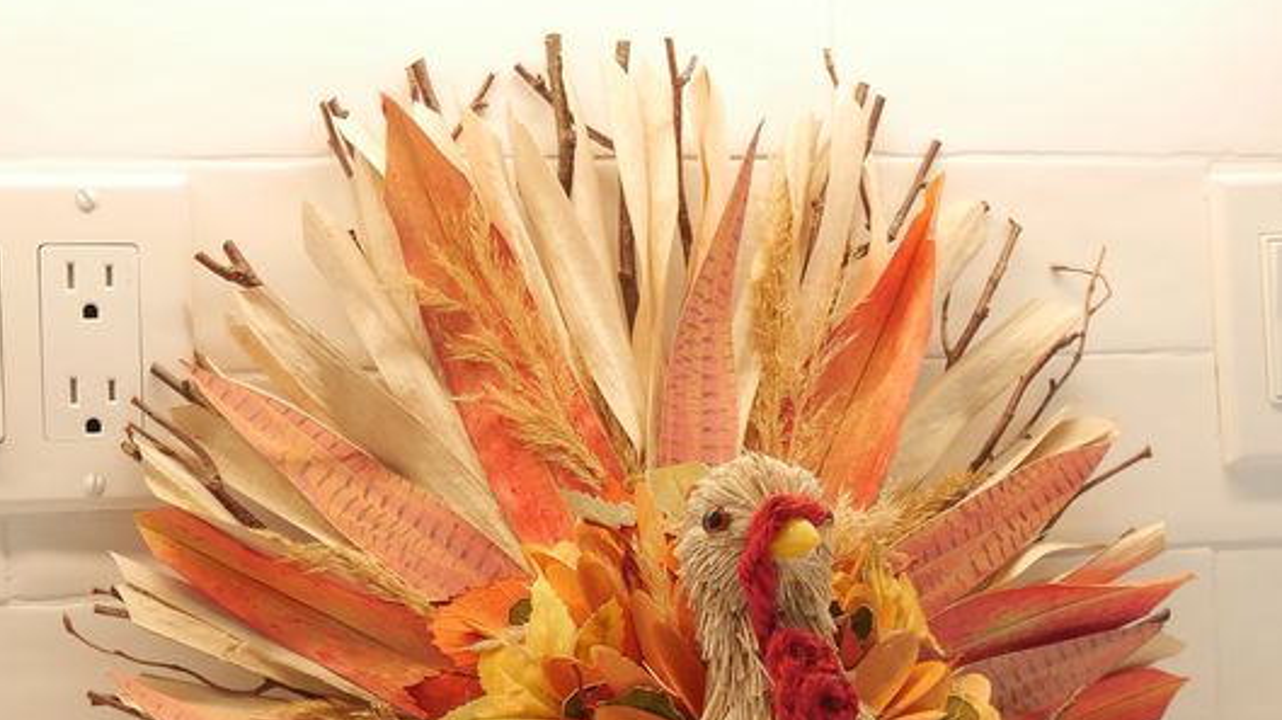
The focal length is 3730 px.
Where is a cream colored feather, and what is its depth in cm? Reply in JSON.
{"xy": [580, 282], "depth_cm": 143.3}
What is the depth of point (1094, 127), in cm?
157.1
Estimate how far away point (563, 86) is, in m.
1.49
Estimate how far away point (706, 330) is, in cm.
138.6
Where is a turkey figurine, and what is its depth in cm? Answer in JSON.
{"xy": [626, 607], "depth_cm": 131.1}
